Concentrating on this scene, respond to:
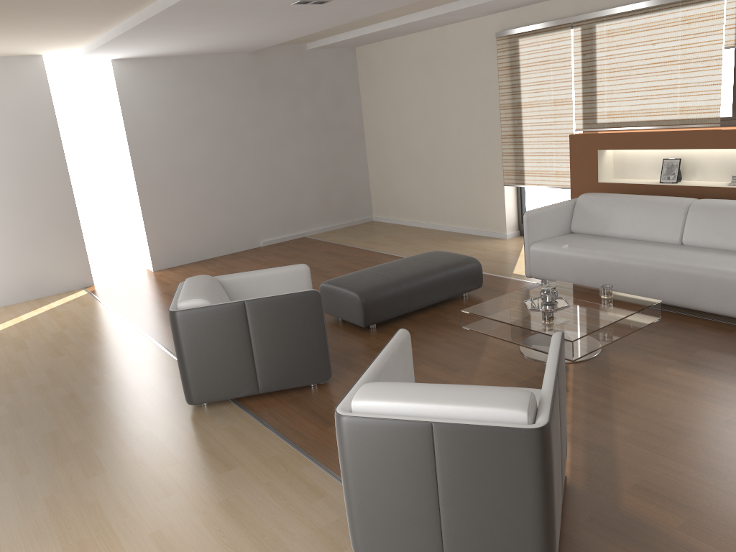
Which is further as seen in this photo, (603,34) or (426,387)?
(603,34)

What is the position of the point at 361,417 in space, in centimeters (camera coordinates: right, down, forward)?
(-2, 49, 222)

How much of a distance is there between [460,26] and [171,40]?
10.7ft

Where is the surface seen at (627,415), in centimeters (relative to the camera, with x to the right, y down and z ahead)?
(136, 73, 333)

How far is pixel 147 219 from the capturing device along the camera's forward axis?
7.76m

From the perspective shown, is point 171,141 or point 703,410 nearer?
point 703,410

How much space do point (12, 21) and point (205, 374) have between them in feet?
10.4

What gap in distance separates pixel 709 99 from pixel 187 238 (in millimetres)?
5924

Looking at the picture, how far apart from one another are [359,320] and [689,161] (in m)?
3.37

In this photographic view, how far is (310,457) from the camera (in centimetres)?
326

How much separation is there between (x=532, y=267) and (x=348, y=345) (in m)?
1.93

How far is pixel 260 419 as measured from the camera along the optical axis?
3725 millimetres

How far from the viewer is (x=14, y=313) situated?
6650mm

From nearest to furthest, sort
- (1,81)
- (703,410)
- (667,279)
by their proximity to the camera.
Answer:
(703,410) < (667,279) < (1,81)

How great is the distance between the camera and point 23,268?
7.06 meters

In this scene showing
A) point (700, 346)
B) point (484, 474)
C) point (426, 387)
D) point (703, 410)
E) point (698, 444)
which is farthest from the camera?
point (700, 346)

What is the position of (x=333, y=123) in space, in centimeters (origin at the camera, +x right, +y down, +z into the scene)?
(-49, -216, 908)

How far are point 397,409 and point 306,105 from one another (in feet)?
23.6

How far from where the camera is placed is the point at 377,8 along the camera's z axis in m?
5.61

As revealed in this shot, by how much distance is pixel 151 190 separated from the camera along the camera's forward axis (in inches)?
304

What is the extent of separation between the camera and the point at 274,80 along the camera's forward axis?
27.7 feet

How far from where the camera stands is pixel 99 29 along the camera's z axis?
564 cm

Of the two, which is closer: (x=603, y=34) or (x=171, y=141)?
(x=603, y=34)
